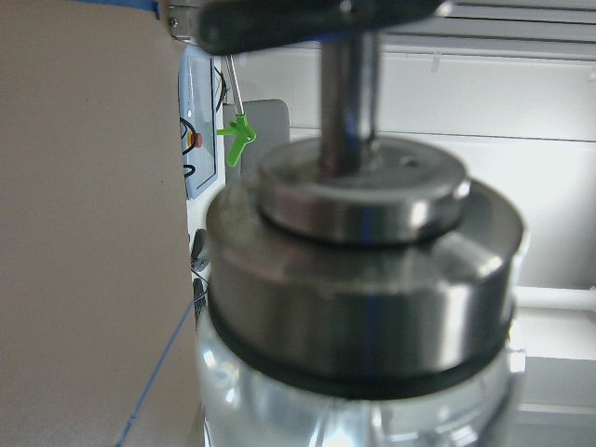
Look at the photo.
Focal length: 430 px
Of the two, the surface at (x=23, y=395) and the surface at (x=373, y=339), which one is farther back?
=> surface at (x=23, y=395)
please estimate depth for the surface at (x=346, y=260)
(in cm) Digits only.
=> 13.6
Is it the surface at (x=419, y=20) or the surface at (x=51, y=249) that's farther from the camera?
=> surface at (x=51, y=249)
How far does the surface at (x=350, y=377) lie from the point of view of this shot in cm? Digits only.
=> 17.3
